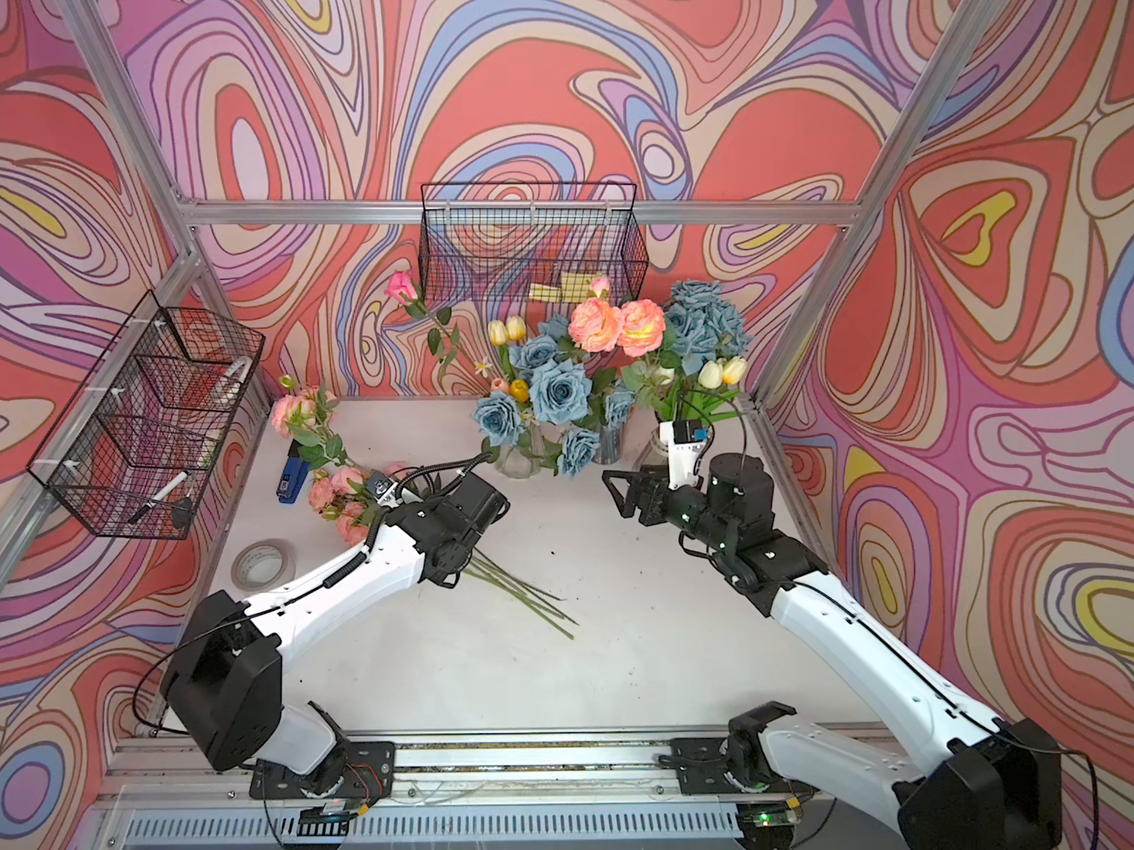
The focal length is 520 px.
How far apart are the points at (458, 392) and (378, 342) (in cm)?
23.0
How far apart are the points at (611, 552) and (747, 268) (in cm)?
61.9
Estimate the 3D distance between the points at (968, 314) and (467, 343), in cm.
84.2
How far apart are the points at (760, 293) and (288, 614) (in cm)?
106.2
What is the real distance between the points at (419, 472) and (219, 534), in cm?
58.1
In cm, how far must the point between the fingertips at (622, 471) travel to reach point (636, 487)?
10.0
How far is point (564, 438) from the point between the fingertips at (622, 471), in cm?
10.3
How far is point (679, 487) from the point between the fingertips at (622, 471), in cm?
11.0
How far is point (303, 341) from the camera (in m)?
1.135
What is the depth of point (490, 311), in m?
1.102
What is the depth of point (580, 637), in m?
0.871
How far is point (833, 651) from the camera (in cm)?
49.7
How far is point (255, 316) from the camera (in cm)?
108.7
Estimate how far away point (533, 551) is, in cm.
97.7
